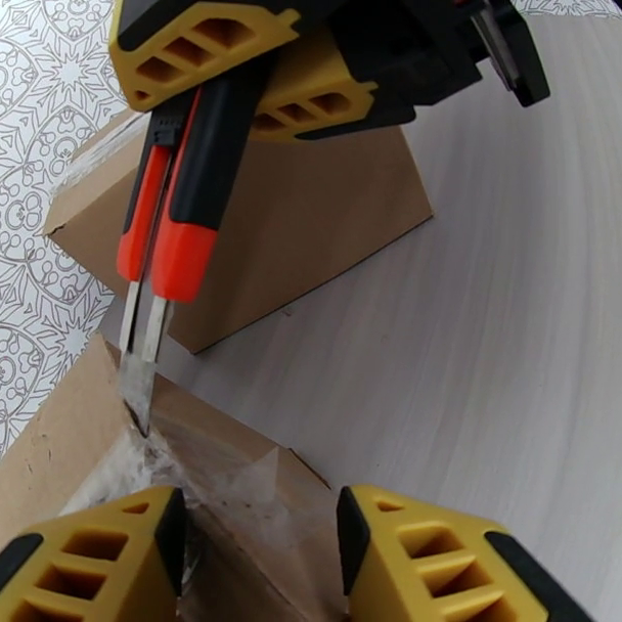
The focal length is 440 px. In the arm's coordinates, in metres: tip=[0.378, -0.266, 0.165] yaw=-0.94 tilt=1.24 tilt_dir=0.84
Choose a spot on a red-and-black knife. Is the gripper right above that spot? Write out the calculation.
Red-and-black knife: at (176, 224)
Going straight down, the gripper lands at: (408, 546)
Error right in the image ≈ -0.001 m
Error up in the image ≈ 0.056 m
Image right, in the arm's axes = (cos(yaw), sin(yaw)) = (cos(-0.94), sin(-0.94)) = (0.590, -0.808)
Image up, in the arm's axes = (-sin(yaw), cos(yaw)) = (0.808, 0.590)
Move = error right × image right + error up × image up = -0.001 × (0.590, -0.808) + 0.056 × (0.808, 0.590) = (0.045, 0.034) m
Target = tip + move = (0.378, -0.266) + (0.045, 0.034) = (0.423, -0.232) m
Length of the move = √(0.045² + 0.034²) = 0.056 m
Lined up (within 0.02 m)? 0.056 ≥ 0.02, so no
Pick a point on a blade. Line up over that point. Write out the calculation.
Blade: at (143, 368)
Going straight down, the gripper lands at: (408, 546)
Error right in the image ≈ -0.035 m
Error up in the image ≈ 0.043 m
Image right, in the arm's axes = (cos(yaw), sin(yaw)) = (cos(-0.94), sin(-0.94)) = (0.590, -0.808)
Image up, in the arm's axes = (-sin(yaw), cos(yaw)) = (0.808, 0.590)
Move = error right × image right + error up × image up = -0.035 × (0.590, -0.808) + 0.043 × (0.808, 0.590) = (0.014, 0.054) m
Target = tip + move = (0.378, -0.266) + (0.014, 0.054) = (0.392, -0.212) m
Length of the move = √(0.014² + 0.054²) = 0.056 m
Lined up already (within 0.02 m)? 0.056 ≥ 0.02, so no
